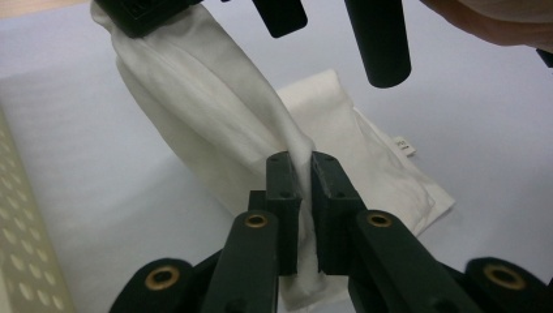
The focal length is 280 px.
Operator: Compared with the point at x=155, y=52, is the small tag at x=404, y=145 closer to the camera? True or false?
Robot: False
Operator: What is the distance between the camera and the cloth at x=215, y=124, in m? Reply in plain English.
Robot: The cloth at x=215, y=124 is at a depth of 0.11 metres.
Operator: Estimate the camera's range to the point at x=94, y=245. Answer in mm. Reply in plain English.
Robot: The estimated depth of the point at x=94, y=245 from the camera is 186 millimetres.
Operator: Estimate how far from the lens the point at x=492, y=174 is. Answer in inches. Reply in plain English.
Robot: The point at x=492, y=174 appears at a camera distance of 10 inches.
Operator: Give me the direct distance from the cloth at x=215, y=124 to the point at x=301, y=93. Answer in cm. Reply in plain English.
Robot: The direct distance between the cloth at x=215, y=124 and the point at x=301, y=93 works out to 20 centimetres.
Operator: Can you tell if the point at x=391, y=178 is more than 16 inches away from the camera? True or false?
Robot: False
